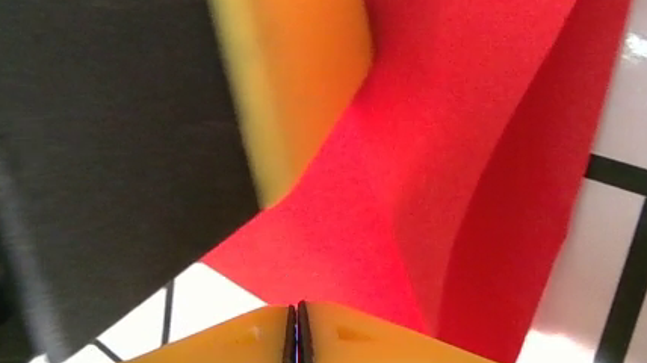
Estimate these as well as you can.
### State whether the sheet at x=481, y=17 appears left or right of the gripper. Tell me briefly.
For alignment with the sheet at x=481, y=17, the direction of travel is right.

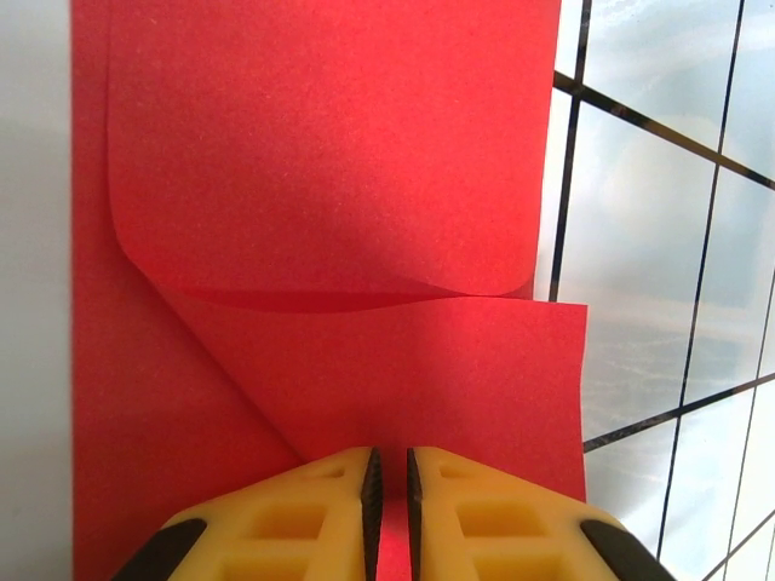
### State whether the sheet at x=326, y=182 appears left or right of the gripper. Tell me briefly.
For alignment with the sheet at x=326, y=182, the direction of travel is left.

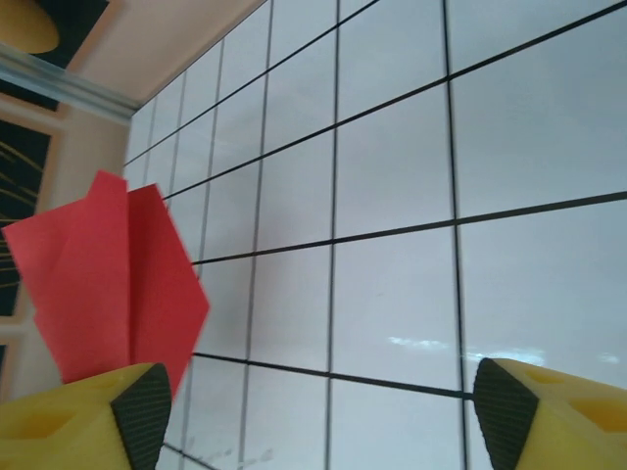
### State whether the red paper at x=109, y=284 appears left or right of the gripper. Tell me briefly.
For alignment with the red paper at x=109, y=284, the direction of travel is left.

